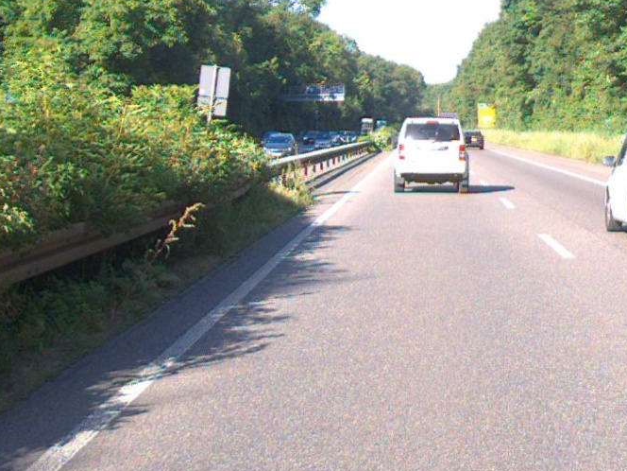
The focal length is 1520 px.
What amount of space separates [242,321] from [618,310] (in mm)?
3192

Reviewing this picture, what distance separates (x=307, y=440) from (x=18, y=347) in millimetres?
3038

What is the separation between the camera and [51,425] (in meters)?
7.98

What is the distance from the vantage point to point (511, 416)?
8.10 m

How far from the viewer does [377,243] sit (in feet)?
65.6

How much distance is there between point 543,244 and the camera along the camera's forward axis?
19.8m

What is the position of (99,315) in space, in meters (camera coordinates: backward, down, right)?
(-11.67, 0.56, -1.58)

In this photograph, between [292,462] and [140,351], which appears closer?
[292,462]

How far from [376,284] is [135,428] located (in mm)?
7249

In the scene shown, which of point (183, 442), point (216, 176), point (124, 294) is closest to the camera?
point (183, 442)

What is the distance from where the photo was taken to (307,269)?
1642 centimetres

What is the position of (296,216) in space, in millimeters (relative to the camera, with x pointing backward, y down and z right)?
(-25395, -303, -281)

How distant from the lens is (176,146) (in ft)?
56.2

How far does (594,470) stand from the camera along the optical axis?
6813 millimetres

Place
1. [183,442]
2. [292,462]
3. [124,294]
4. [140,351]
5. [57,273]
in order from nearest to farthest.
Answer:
[292,462] → [183,442] → [140,351] → [57,273] → [124,294]

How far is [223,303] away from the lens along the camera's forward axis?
1330 cm

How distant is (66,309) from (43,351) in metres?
1.49

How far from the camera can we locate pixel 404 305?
13.1 metres

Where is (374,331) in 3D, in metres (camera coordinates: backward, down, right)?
(-11.37, 0.68, 0.46)

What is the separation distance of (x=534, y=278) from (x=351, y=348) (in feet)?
17.4

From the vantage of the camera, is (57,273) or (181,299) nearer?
(57,273)

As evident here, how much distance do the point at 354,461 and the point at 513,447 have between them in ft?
2.66

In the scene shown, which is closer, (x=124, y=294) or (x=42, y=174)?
(x=42, y=174)
